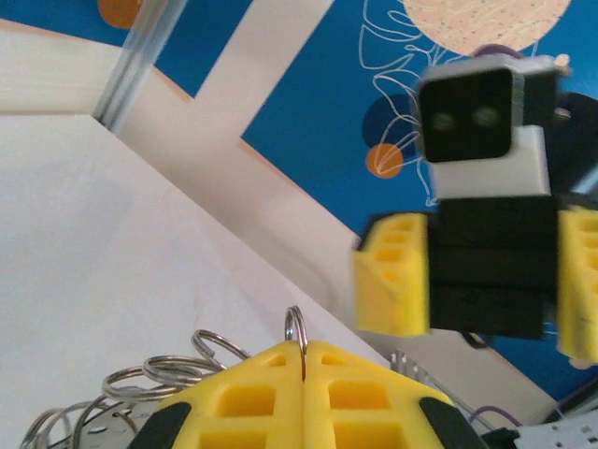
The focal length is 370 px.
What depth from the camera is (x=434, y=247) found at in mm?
185

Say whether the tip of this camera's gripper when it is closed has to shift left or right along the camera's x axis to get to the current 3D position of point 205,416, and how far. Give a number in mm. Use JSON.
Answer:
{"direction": "left", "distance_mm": 17}

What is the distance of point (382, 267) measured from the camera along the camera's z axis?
140mm

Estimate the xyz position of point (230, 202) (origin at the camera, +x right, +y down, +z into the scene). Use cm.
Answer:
(-13.4, -4.1, 71.2)

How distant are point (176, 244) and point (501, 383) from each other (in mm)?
646

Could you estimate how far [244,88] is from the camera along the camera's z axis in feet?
2.12

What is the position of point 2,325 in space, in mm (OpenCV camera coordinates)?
(-250, 85, 306)

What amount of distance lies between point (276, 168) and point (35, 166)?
1.187 ft

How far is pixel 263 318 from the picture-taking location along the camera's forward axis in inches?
20.91

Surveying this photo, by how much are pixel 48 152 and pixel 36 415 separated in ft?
1.21

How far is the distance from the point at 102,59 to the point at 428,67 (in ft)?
1.76

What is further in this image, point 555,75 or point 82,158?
point 82,158

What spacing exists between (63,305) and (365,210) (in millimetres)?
474

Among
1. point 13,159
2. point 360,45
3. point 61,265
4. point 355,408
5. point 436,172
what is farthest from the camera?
point 360,45

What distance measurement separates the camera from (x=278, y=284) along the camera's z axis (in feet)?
2.04

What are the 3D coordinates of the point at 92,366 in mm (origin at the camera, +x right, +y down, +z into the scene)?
(-186, 128, 328)

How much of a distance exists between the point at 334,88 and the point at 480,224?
49.7 centimetres

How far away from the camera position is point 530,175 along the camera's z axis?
16.7 centimetres

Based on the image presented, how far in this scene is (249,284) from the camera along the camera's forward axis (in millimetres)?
570

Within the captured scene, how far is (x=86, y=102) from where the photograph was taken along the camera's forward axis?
25.64 inches

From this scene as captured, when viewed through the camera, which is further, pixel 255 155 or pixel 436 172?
pixel 255 155

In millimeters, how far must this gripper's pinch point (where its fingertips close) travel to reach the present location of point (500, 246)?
123

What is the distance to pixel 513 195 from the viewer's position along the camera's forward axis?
0.557 feet

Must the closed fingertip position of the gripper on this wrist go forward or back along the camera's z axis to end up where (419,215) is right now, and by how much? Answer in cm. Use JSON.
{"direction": "forward", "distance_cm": 7.8}

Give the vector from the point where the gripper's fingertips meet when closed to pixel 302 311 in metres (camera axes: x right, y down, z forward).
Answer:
(0.003, 0.108, 0.513)

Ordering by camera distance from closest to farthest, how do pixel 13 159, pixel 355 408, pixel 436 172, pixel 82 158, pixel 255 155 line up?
pixel 355 408 < pixel 436 172 < pixel 13 159 < pixel 82 158 < pixel 255 155

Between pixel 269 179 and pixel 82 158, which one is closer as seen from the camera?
pixel 82 158
